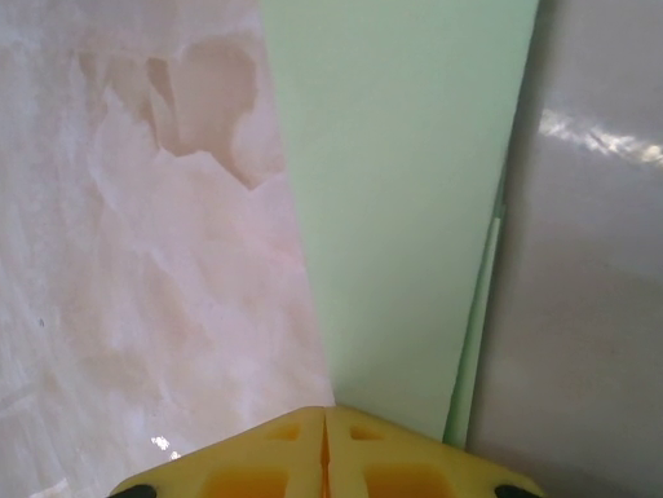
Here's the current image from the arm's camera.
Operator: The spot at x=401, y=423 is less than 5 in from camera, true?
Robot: yes
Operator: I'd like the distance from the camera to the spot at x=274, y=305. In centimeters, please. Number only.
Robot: 9.9
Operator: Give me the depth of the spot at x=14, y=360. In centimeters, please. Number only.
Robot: 21.1
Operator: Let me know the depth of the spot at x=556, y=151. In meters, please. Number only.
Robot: 0.061
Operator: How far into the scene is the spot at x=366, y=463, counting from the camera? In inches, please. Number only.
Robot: 2.7
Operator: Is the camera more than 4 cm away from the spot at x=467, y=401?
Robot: yes
